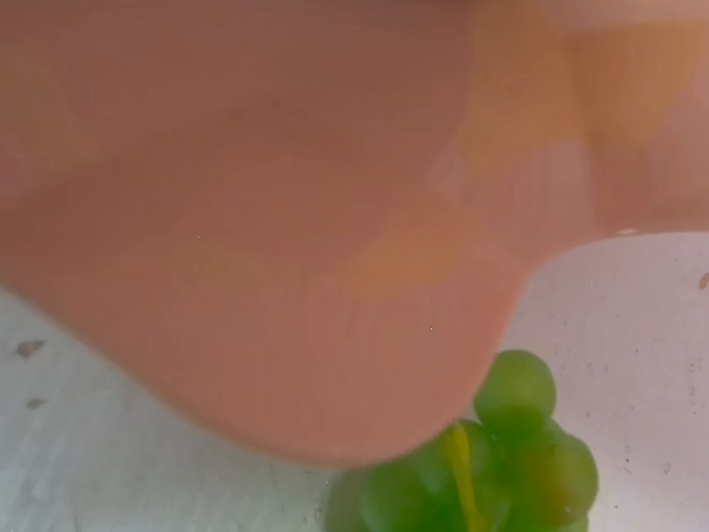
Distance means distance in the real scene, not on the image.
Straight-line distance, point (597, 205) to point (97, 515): 11 centimeters.
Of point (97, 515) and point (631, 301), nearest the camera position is point (97, 515).
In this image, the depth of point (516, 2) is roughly 12 centimeters.
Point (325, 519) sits 14 centimeters from the camera.
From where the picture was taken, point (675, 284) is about 19 centimeters away.
